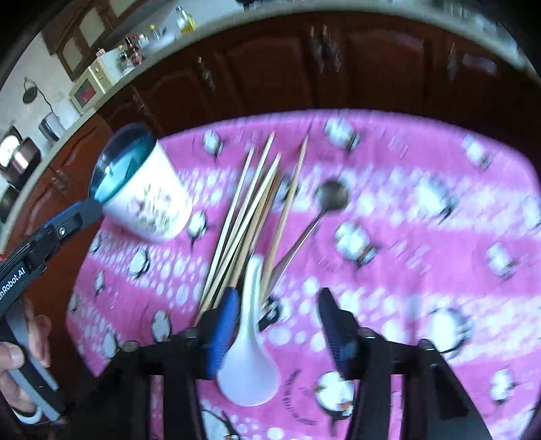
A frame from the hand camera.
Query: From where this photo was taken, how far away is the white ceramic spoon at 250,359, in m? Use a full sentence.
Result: The depth of the white ceramic spoon at 250,359 is 0.160 m.
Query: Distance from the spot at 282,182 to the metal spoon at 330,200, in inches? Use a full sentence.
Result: The distance of the metal spoon at 330,200 from the spot at 282,182 is about 2.6 in.
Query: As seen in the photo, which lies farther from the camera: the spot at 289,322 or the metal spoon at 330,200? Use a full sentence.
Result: Of the spot at 289,322 and the metal spoon at 330,200, the one farther from the camera is the metal spoon at 330,200.
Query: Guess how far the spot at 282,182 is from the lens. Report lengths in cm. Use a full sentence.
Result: The spot at 282,182 is at a depth of 25.7 cm.
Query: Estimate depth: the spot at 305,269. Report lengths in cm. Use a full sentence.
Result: The range from the camera to the spot at 305,269 is 19.6 cm.
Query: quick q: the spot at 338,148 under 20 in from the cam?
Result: yes
